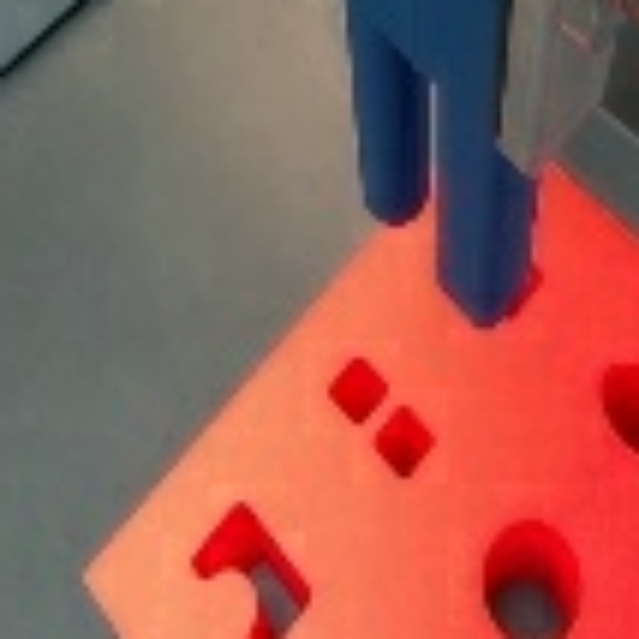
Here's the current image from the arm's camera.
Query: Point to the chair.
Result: This image doesn't seem to have a chair in it.
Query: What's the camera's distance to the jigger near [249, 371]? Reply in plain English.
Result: I can't tell, because I don't see any jigger.
